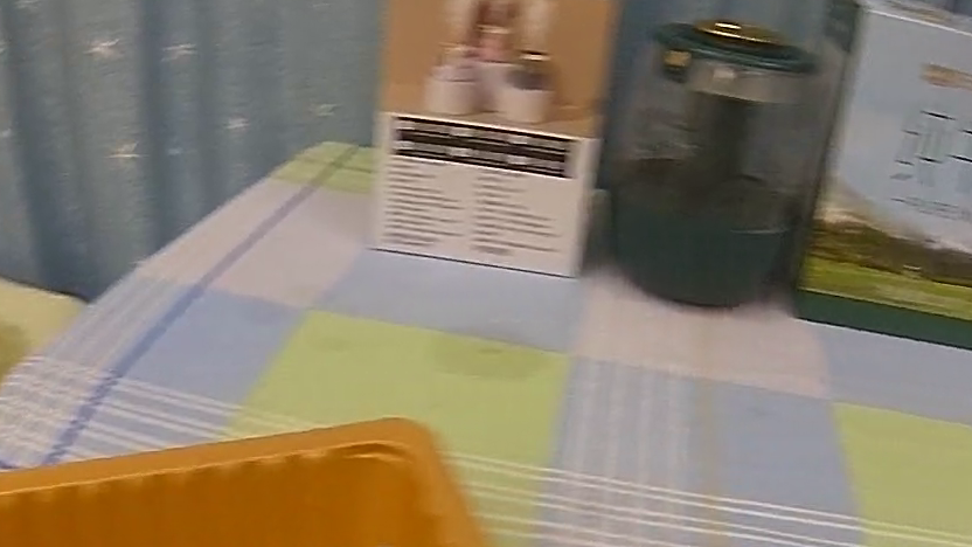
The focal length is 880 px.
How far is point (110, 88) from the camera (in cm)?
75.5
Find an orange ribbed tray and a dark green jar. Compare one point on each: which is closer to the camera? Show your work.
Orange ribbed tray: pixel (157, 541), depth ≈ 27.5 cm
Dark green jar: pixel (715, 166), depth ≈ 49.6 cm
Compare the depths: 27.5 < 49.6
Closer to the camera: orange ribbed tray
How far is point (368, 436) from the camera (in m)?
0.302
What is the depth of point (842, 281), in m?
0.531
